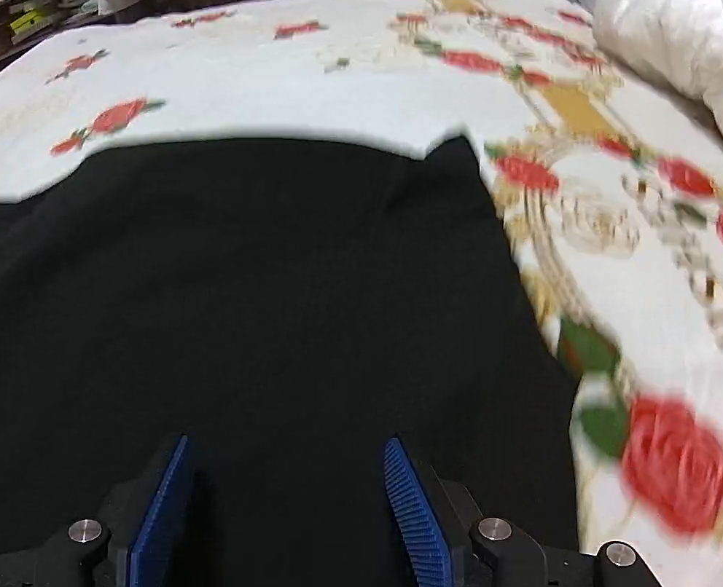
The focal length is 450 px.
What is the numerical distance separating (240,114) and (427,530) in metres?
0.508

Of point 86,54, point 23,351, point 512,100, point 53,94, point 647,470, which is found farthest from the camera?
point 86,54

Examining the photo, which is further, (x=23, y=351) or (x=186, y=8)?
(x=186, y=8)

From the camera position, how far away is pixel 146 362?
0.502 feet

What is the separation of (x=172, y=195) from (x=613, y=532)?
289mm

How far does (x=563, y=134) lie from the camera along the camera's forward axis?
0.462 m

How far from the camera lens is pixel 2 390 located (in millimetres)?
138

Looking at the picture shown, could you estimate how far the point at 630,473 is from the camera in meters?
0.205

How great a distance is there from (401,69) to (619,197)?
341 millimetres

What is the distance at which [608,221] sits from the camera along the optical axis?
0.358m

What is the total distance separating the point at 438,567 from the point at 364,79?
582mm

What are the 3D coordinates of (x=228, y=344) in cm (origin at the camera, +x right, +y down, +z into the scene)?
(-4.9, 1.9, 16.0)

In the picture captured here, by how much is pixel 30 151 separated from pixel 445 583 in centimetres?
68.7

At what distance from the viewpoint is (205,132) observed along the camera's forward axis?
46.3 cm

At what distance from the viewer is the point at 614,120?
19.90 inches

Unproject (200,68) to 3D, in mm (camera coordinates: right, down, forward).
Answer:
(-241, -367, 622)

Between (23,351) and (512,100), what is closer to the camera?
(23,351)

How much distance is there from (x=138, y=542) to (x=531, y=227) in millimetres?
346

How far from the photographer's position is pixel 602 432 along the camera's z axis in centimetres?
22.3

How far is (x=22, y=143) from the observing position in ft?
1.675

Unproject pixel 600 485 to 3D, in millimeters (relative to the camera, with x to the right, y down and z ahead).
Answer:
(134, 98, 202)

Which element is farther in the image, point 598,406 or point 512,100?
point 512,100

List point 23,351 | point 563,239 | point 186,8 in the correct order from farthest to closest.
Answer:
point 186,8 > point 563,239 > point 23,351
